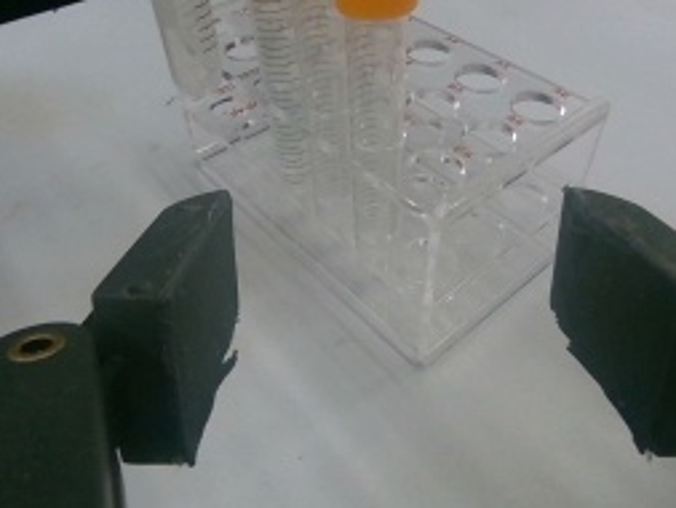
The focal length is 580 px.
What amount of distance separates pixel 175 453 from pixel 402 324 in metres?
0.136

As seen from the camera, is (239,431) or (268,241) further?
(268,241)

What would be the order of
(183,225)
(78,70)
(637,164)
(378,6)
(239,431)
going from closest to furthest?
(183,225) → (378,6) → (239,431) → (637,164) → (78,70)

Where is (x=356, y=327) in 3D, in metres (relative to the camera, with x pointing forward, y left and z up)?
(0.215, -0.007, -0.027)

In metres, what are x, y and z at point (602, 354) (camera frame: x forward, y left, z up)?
(0.087, -0.040, -0.015)

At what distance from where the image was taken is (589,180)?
26.5 centimetres

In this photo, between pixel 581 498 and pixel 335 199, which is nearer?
pixel 581 498

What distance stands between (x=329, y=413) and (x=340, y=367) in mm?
17

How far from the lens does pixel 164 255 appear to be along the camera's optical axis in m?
0.083

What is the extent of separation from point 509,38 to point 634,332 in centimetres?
31.8

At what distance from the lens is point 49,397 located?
0.064m

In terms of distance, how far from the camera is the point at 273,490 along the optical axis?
0.177m

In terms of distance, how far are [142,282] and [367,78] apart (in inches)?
3.93

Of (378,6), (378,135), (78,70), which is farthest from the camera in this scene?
(78,70)

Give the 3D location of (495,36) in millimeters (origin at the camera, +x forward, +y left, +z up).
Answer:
(357, -99, 137)

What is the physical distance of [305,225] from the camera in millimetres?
246

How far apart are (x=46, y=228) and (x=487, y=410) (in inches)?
7.80

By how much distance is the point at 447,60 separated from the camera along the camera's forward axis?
0.679 feet

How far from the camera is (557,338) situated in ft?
0.684

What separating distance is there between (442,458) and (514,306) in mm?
67

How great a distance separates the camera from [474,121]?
0.181m

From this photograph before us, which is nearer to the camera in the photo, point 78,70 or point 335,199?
point 335,199

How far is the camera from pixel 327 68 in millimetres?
168
